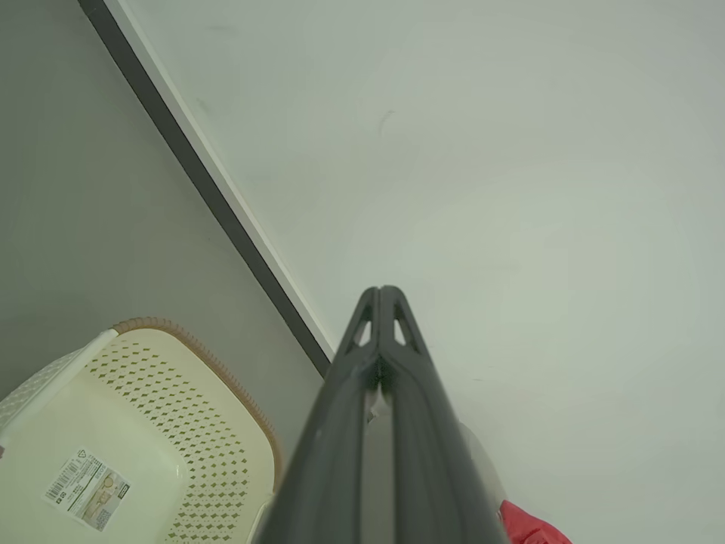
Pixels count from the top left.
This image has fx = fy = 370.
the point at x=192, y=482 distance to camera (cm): 45
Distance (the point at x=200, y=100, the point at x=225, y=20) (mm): 113
